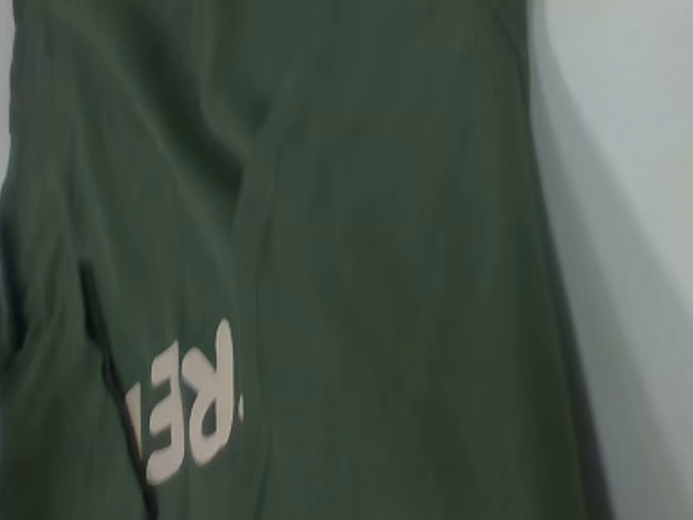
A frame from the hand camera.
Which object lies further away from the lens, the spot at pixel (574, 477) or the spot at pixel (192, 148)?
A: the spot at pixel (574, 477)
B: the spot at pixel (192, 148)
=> B
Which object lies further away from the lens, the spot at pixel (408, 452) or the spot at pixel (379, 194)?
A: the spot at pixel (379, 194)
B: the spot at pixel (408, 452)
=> A
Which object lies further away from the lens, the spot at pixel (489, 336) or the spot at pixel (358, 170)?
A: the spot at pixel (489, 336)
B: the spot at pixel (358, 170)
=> B
